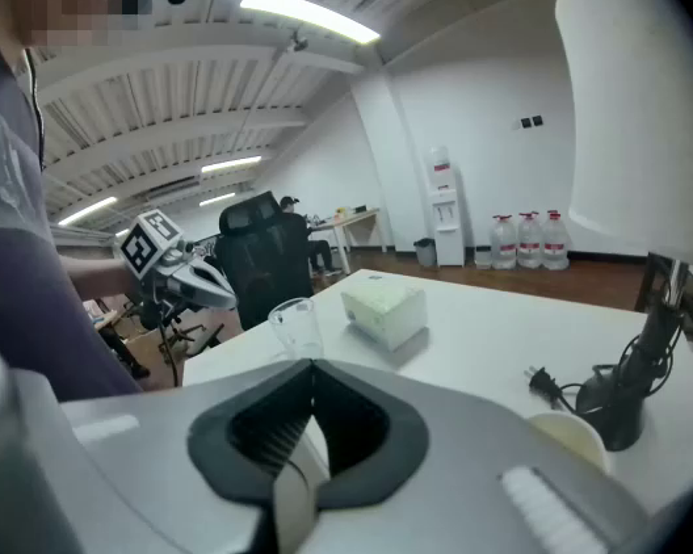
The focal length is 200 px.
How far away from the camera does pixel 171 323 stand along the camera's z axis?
6.080ft

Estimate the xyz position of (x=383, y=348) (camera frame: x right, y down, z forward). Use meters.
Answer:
(0.064, 0.120, 0.328)

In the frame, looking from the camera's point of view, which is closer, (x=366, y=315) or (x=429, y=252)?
(x=366, y=315)

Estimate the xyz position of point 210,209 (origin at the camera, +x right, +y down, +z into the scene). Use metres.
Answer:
(-3.600, -1.801, 4.335)

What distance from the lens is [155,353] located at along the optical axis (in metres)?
1.802

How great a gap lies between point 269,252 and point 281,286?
7.28 inches

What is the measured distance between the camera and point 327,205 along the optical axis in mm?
3799

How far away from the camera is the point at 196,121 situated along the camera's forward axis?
76.72 inches

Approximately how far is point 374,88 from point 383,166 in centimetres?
107.5

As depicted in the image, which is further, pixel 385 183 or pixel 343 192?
pixel 343 192

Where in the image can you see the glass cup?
[294,324]

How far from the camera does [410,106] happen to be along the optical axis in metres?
1.950

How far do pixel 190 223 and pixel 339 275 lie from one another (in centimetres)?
422.6

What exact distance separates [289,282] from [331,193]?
3.086m

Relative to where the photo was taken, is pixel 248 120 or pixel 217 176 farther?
pixel 217 176

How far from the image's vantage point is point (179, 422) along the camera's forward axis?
0.037 metres

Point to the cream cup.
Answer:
[568, 436]

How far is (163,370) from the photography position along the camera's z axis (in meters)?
1.492

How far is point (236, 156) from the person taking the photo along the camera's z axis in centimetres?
372.1
